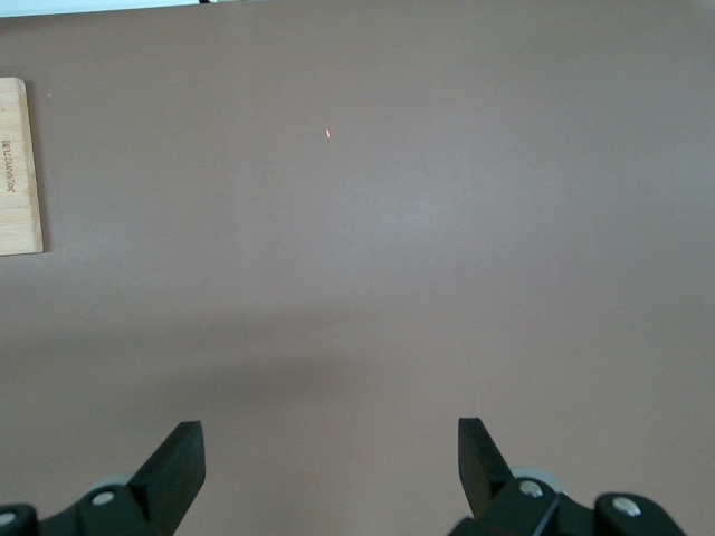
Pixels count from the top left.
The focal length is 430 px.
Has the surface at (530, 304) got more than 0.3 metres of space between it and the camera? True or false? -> True.
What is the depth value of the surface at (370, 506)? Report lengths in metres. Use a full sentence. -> The estimated depth of the surface at (370, 506) from the camera is 0.639 metres.
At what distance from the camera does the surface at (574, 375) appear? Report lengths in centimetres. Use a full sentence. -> The estimated depth of the surface at (574, 375) from the camera is 63.8 centimetres.
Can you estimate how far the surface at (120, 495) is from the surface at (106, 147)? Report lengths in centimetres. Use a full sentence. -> The vector from the surface at (106, 147) to the surface at (120, 495) has a length of 63.1 centimetres.
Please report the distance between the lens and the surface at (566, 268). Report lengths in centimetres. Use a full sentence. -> The camera is separated from the surface at (566, 268) by 63.0 centimetres.
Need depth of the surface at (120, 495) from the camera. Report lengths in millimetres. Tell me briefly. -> The surface at (120, 495) sits 107 millimetres from the camera.
